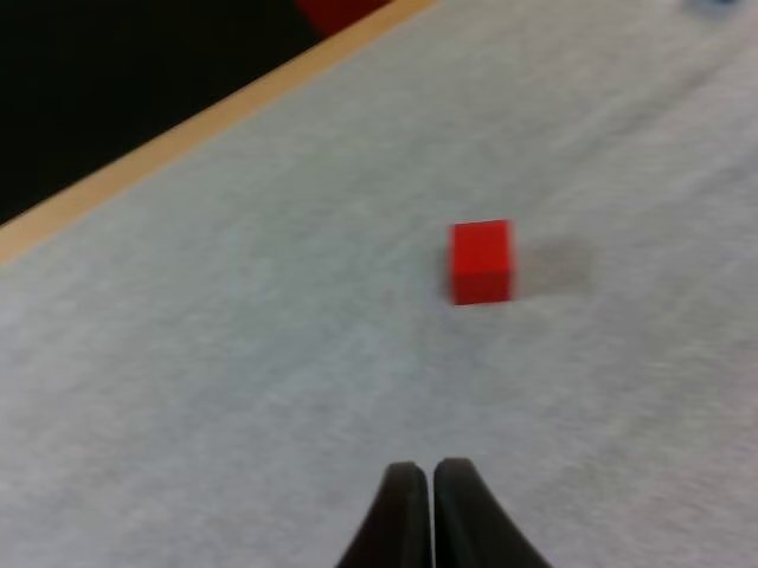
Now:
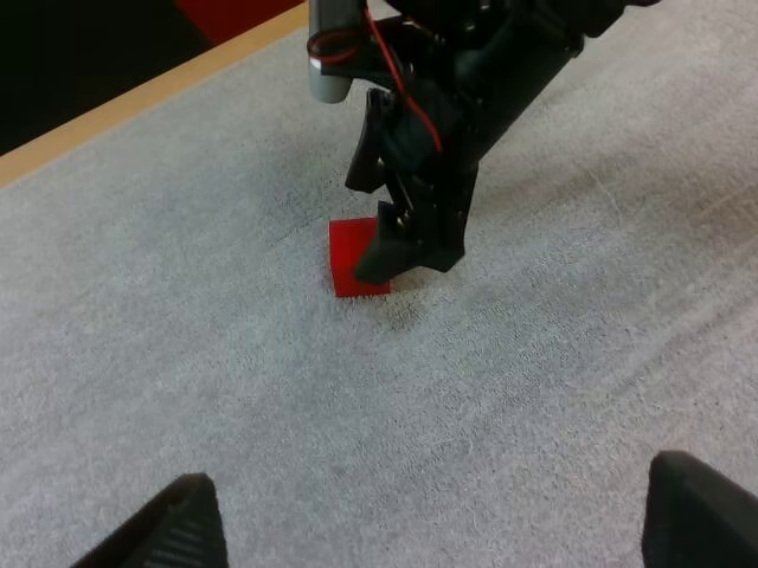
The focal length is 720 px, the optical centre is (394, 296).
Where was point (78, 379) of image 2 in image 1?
[192, 387]
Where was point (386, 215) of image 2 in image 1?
moved
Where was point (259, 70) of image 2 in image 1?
[373, 63]
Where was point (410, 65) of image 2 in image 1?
moved
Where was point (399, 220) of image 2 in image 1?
moved
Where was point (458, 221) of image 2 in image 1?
moved
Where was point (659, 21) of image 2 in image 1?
out of view
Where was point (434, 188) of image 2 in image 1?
moved
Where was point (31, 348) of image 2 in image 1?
[146, 353]
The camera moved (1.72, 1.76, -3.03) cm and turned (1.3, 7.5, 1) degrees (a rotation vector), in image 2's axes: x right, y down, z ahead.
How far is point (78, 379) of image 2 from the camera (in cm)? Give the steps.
Same point in image 1: (192, 387)
Lens distortion: small
Without the rotation = (192, 387) rotated by (-1.3, -7.5, -1) degrees = (87, 413)
Disparity in y = 413 - 379 = 34 px
Pixels from centre = 413 - 296 = 117 px
Depth = (focal length · move down - pixels from centre · move ahead) / disparity = (720 · 1.76 - 117 · (-3.03)) / 34 = (1267.2 - (-354.51)) / 34 = 1621.71 / 34 = 47.7 cm
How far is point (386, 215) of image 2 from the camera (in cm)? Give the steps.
Same point in image 1: it moved, so can't triangulate
Depth by eye ≈ 40.9 cm
